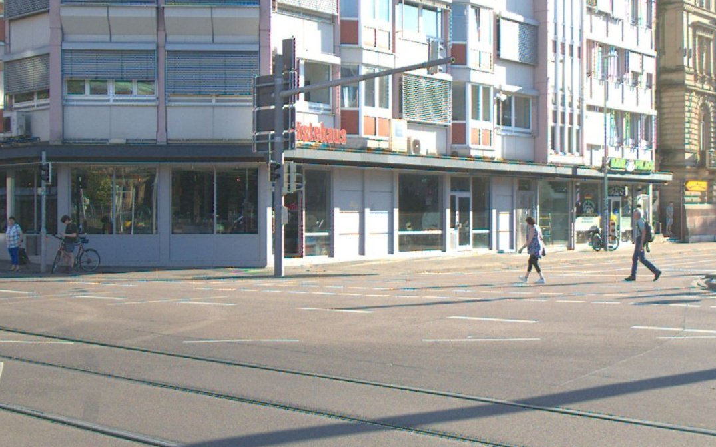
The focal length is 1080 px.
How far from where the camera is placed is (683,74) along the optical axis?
6082 cm

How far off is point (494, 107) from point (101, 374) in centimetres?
3572

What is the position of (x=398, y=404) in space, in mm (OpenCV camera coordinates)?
(338, 1467, 9135)

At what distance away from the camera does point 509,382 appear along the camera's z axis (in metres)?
10.4

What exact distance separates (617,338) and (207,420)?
6791 mm

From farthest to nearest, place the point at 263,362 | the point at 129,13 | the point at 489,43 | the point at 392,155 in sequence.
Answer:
the point at 489,43 > the point at 392,155 > the point at 129,13 > the point at 263,362

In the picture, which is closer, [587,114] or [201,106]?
[201,106]

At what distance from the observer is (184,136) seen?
113 feet

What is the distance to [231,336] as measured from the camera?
46.4 ft

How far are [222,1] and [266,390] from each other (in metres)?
25.8

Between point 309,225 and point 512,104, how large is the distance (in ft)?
43.1

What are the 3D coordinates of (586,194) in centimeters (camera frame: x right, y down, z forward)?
(1106, -132, 5199)

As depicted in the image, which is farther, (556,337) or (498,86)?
(498,86)

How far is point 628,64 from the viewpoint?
54349mm

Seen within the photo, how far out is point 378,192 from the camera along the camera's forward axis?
1554 inches

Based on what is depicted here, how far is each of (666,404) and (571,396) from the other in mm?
896

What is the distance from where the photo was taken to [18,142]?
3448 cm

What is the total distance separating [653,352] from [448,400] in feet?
12.9

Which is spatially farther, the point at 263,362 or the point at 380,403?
the point at 263,362

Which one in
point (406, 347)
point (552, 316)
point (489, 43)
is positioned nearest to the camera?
point (406, 347)

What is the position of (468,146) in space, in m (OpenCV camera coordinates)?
(4.41, -2.93, 43.11)

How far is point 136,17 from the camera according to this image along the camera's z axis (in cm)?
3388

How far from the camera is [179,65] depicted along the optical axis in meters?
34.2
